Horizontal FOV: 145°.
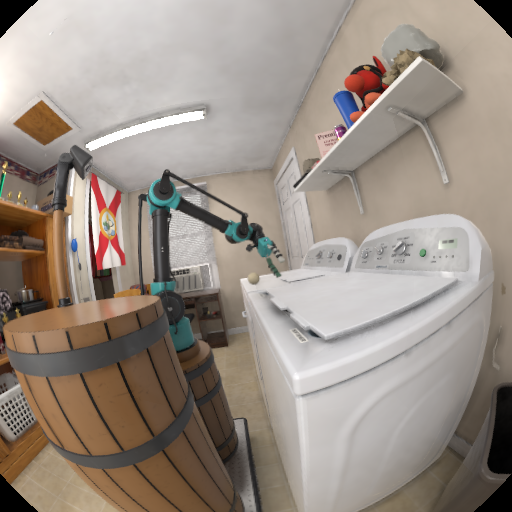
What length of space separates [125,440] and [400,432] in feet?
1.709

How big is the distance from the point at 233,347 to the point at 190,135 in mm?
2529

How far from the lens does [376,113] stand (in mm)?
524

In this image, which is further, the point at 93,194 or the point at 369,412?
the point at 93,194

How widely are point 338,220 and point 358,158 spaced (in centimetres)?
57.7

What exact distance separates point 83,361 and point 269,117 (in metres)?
2.225

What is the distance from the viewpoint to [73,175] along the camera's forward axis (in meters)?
1.352

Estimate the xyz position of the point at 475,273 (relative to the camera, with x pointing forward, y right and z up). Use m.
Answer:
(0.296, 0.563, -0.045)

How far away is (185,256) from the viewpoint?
2.770 metres

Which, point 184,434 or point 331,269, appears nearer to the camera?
point 184,434

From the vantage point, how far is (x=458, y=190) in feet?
1.493

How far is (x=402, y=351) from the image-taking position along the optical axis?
233 mm

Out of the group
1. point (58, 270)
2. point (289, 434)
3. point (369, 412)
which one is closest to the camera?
point (369, 412)

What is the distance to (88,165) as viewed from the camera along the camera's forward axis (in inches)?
16.15

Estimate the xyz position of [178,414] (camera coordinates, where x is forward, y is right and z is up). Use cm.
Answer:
(25.7, -13.4, -27.5)

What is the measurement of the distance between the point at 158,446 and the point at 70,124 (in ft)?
7.118

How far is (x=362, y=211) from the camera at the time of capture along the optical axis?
1.112 metres

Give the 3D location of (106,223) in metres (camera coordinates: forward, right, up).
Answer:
(1.983, -1.825, 0.397)

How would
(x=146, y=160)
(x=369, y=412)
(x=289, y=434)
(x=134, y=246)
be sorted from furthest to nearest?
(x=134, y=246)
(x=146, y=160)
(x=289, y=434)
(x=369, y=412)

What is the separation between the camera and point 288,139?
2.074 meters

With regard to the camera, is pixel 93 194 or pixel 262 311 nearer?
pixel 262 311

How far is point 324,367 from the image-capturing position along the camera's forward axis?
0.719 ft

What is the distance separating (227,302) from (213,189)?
5.554 feet
